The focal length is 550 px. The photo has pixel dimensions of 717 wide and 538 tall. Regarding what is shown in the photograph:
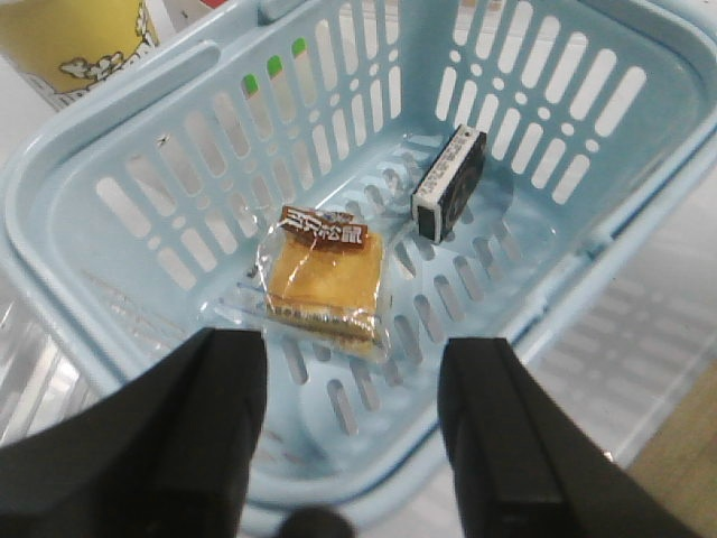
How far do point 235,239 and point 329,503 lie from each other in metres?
0.248

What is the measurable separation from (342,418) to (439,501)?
0.259 feet

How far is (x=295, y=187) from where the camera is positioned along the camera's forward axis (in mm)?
412

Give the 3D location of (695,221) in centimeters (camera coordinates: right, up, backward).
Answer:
(26.0, 1.8, -43.0)

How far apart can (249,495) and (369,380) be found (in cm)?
19.8

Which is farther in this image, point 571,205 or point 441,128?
point 441,128

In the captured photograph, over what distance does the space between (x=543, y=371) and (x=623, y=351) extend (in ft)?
0.192

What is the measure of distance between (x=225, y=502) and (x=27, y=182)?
0.711ft

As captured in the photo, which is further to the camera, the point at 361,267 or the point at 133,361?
the point at 361,267

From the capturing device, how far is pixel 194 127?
30.4 centimetres

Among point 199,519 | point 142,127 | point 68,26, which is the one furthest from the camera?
point 68,26

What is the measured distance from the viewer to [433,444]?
0.624 feet

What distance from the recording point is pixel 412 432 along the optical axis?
0.193 m

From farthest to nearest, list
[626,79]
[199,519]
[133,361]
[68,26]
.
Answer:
[68,26], [626,79], [133,361], [199,519]

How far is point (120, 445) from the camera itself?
73 millimetres

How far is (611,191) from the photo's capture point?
355 millimetres

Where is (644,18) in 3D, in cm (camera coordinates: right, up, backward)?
(14.3, 11.3, -27.8)

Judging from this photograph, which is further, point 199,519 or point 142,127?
point 142,127

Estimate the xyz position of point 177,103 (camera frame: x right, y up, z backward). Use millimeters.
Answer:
(-94, 73, -286)

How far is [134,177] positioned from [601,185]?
28.7 centimetres

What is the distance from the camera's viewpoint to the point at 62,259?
0.233 metres

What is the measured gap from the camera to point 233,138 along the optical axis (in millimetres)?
345

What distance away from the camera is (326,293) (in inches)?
14.06
